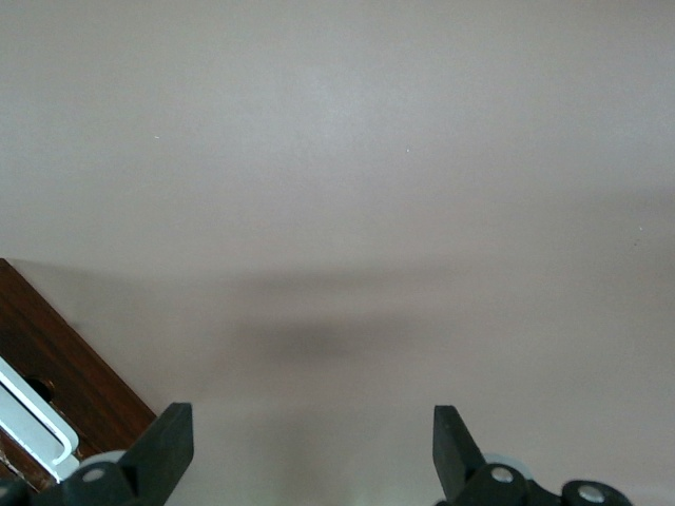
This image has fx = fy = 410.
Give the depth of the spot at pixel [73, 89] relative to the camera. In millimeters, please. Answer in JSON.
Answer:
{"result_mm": 498}
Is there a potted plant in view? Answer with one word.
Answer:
No
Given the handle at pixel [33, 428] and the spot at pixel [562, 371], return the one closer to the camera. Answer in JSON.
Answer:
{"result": "handle at pixel [33, 428]"}
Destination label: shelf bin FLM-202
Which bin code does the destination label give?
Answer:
FLM-202
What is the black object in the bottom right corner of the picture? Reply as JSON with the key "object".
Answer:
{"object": "gripper finger"}
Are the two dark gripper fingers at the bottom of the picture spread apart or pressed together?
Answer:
The two gripper fingers are spread apart.
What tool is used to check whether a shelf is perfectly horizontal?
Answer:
A spirit level
